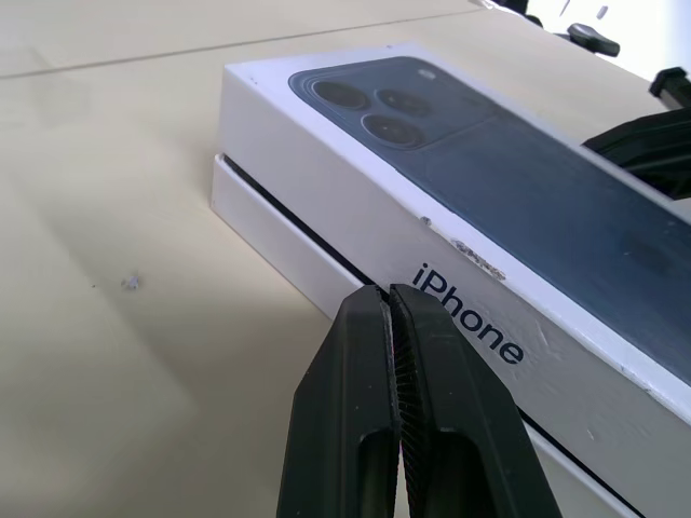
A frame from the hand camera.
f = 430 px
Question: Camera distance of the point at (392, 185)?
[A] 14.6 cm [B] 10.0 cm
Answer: B

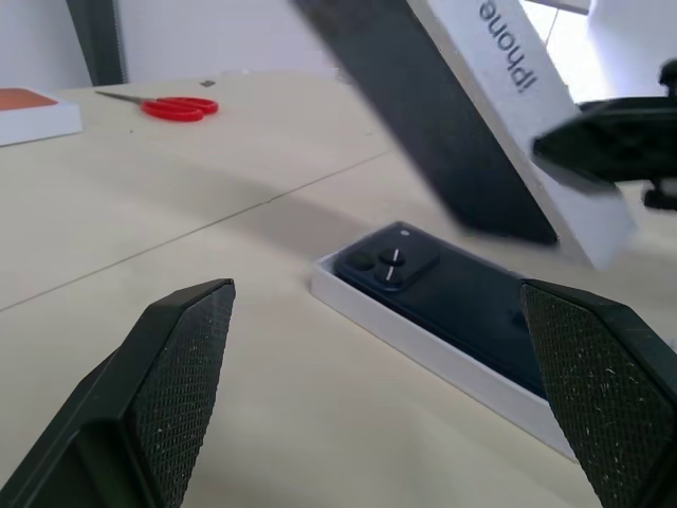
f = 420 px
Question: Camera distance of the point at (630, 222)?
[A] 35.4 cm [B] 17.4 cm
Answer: B

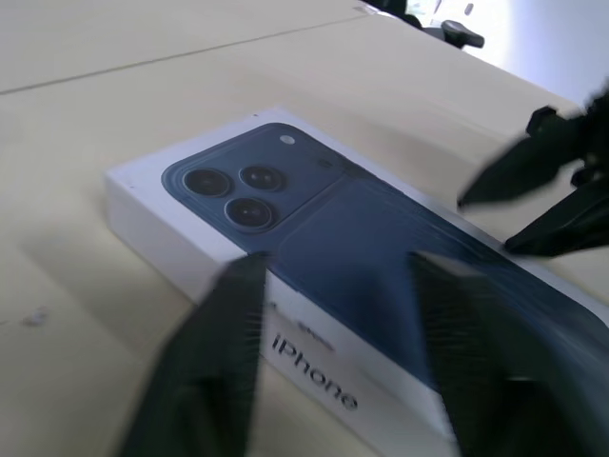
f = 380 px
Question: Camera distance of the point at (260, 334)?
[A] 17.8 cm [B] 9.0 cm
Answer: B

